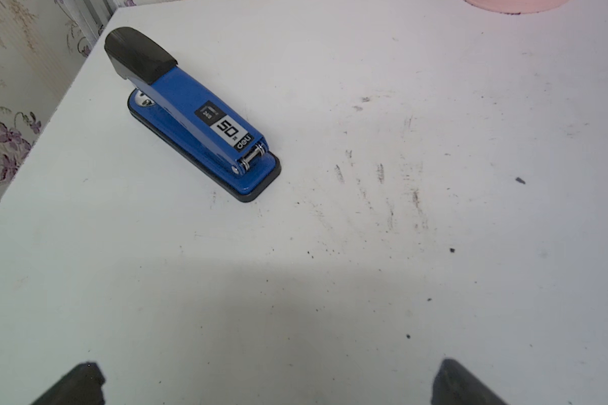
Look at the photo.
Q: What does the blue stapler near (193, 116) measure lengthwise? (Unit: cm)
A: 14.5
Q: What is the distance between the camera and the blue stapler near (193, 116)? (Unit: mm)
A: 205
